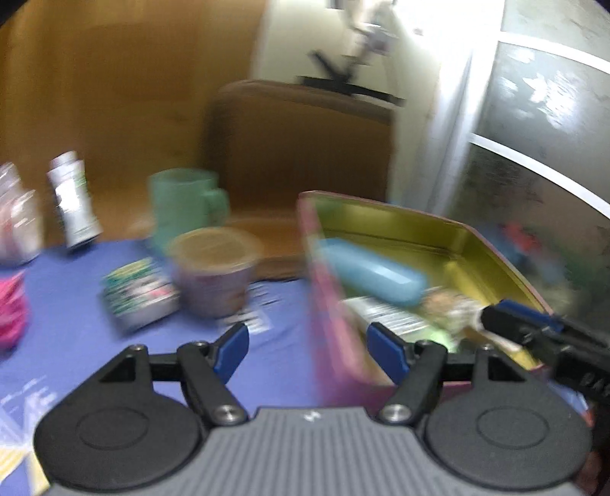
Operator: How far does the spot at pixel 505,269 lie from the point of view of this shot?
Robot: About 14.0 inches
Operator: The spot at pixel 418,387 or the spot at pixel 155,198: which one is nearer the camera?
Robot: The spot at pixel 418,387
Operator: Can you tell how far the spot at pixel 97,292 is from the camera?
Robot: About 9.2 inches
Operator: Tell me which of the spot at pixel 233,178 and the spot at pixel 387,119 sits nearer to the lens.
Robot: The spot at pixel 233,178
Operator: 3 inches — is the spot at pixel 358,402 closer than that to the camera? True or false?
Robot: False
Operator: Judging from the image, how far is the spot at pixel 418,387 from the spot at pixel 97,292?
Robot: About 11.9 inches
